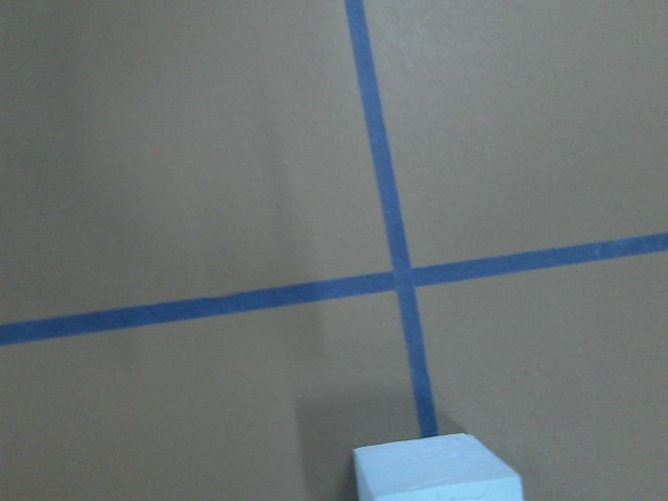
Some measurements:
Let me know the depth of the spot at pixel x=277, y=61. Report lengths in centimeters. Use a full sentence.
=> The estimated depth of the spot at pixel x=277, y=61 from the camera is 24.0 centimetres.
What's the distance from my viewpoint to the spot at pixel x=309, y=161 in centimeters? Use a full sentence.
=> Looking through the camera, the spot at pixel x=309, y=161 is about 23.9 centimetres away.
How far does the camera sit from the spot at pixel x=276, y=49 in centimeters? Use a full sentence.
=> The spot at pixel x=276, y=49 lies at roughly 24.0 centimetres from the camera.
If you stretched a string from the spot at pixel x=295, y=301 straight to the spot at pixel x=277, y=61, how long would it be in centimeters? Use a full sentence.
=> The spot at pixel x=295, y=301 and the spot at pixel x=277, y=61 are 11.9 centimetres apart.
Determine the distance from the spot at pixel x=475, y=275 to the spot at pixel x=309, y=161. Report lengths in centimeters. Use a full sentence.
=> Going straight from the spot at pixel x=475, y=275 to the spot at pixel x=309, y=161 covers 10.0 centimetres.
Checking: how far is the spot at pixel x=99, y=305 from my camera right now in centimeters? Use a full sentence.
=> The camera depth at the spot at pixel x=99, y=305 is 22.7 centimetres.
Let me know the depth of the spot at pixel x=295, y=301. Report lengths in centimeters. Use a full sentence.
=> Looking through the camera, the spot at pixel x=295, y=301 is about 23.5 centimetres away.
